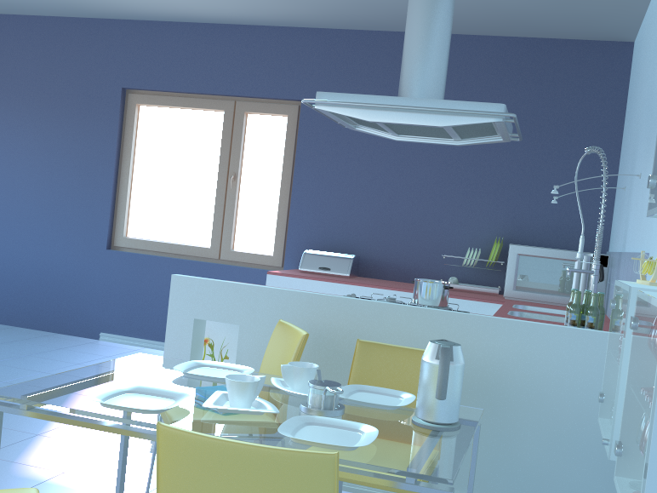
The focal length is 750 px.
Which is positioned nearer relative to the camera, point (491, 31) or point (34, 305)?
point (491, 31)

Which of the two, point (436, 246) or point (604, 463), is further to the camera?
point (436, 246)

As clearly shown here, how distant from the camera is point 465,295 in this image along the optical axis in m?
4.66

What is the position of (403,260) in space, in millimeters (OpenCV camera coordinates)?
(532, 96, 5300)

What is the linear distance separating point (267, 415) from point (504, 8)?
3392 mm

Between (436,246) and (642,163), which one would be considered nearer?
(642,163)

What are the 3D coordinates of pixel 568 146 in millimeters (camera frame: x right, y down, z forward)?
(1600, -665, 4984)

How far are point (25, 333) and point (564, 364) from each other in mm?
4502

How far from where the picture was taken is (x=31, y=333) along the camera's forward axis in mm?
6002

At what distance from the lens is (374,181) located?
17.6 feet

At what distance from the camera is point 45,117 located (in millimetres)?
6141

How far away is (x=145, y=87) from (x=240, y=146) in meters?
0.90

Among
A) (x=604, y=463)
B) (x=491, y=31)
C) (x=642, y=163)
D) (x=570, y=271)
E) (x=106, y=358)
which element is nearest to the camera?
(x=604, y=463)

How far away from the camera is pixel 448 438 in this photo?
74.5 inches

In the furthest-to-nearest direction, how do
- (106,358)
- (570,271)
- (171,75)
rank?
(171,75), (106,358), (570,271)

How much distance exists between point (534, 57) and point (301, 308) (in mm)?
2837

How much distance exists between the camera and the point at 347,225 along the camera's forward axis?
213 inches

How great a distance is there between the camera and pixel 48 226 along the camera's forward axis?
20.1ft

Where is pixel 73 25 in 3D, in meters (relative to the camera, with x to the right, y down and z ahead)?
(-2.00, -1.74, 6.07)

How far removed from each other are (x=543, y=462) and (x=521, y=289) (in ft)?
6.32

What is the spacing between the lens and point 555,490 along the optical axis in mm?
2894

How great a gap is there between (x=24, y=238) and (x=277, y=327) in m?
3.94

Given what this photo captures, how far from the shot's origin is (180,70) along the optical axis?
5.80 metres
